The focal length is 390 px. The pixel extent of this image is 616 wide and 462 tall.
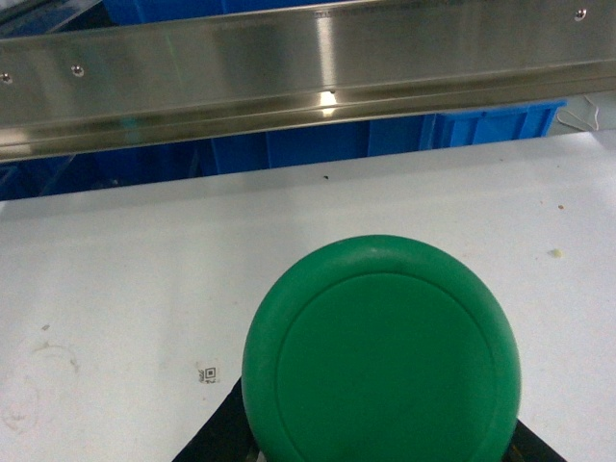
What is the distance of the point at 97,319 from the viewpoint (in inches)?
13.06

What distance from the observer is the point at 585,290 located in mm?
327

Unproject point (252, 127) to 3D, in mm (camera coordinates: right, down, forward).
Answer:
(-58, -104, 356)

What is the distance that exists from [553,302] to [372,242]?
1.058 ft

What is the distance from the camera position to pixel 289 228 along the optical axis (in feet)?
1.263

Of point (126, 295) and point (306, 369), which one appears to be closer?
point (306, 369)

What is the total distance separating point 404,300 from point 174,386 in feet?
0.907

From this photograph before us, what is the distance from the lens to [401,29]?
0.300m

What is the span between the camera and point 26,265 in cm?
37.5

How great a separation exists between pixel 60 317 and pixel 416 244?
0.367 m

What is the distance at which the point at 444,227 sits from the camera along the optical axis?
14.91 inches

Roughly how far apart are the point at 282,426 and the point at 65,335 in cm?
33.6

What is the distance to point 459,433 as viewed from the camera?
63 mm

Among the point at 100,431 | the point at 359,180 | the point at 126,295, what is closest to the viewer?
the point at 100,431

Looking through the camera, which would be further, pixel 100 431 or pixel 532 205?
pixel 532 205

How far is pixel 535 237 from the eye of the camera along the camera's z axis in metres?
0.366

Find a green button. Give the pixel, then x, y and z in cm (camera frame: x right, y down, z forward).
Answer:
[381, 351], at (1.1, 1.9, 6.4)

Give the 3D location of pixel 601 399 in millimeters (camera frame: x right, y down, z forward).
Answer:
(201, 113, 270)
